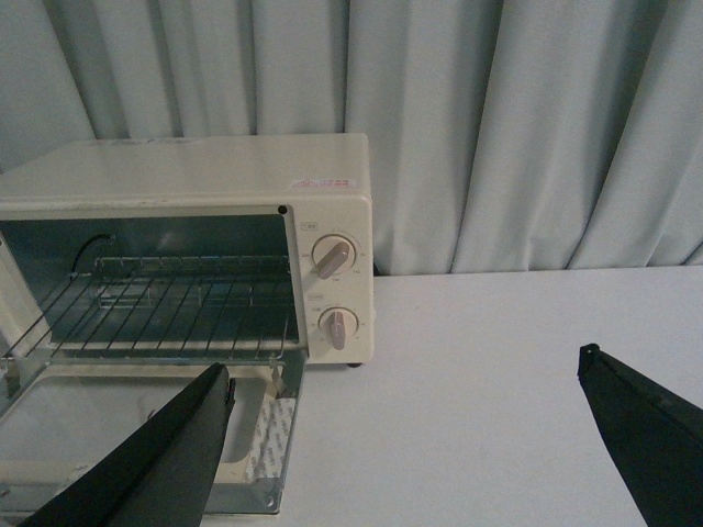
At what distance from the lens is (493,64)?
18.09 inches

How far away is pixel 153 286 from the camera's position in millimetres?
515

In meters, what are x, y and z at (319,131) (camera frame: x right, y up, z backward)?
(-0.039, 0.162, -0.513)

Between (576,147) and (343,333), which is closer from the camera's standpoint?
(343,333)

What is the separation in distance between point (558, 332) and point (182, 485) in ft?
1.672

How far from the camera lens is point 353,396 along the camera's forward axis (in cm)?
42.9

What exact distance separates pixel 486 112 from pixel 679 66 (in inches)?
7.62

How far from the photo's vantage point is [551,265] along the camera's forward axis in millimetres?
614

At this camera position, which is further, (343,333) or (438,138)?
(438,138)

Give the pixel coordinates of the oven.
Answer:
(199, 177)

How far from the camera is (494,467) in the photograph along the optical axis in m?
0.363

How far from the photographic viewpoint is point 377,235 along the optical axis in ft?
1.900

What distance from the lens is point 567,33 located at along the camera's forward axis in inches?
17.35

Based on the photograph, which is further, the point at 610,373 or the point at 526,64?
the point at 526,64

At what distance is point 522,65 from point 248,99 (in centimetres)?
29.9

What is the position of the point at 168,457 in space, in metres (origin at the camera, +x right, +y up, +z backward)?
(-0.031, -0.032, -0.073)

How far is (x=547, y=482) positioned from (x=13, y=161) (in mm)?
667

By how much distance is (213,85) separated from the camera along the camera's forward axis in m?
0.482
